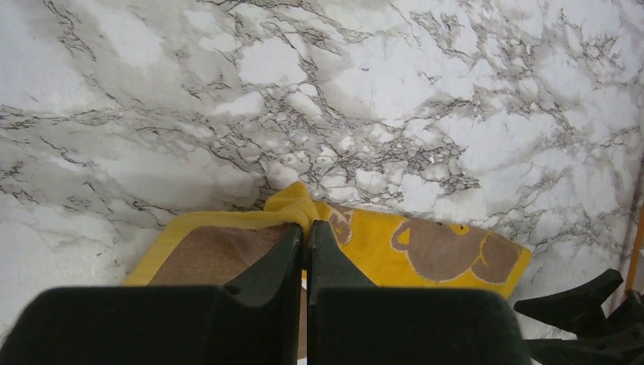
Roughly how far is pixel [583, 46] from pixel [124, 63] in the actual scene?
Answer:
57.3 cm
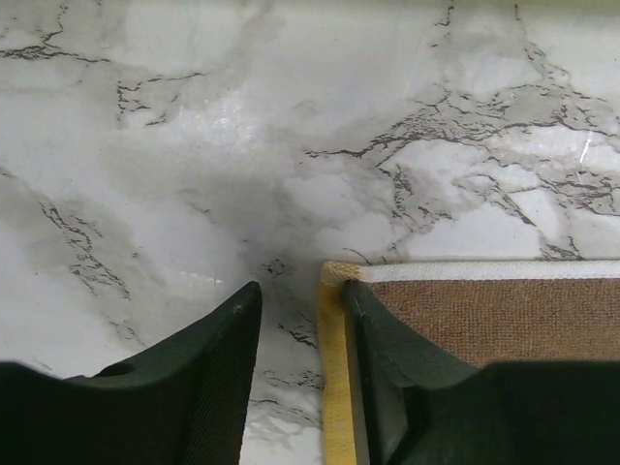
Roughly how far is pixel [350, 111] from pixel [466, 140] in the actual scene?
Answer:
4.0 cm
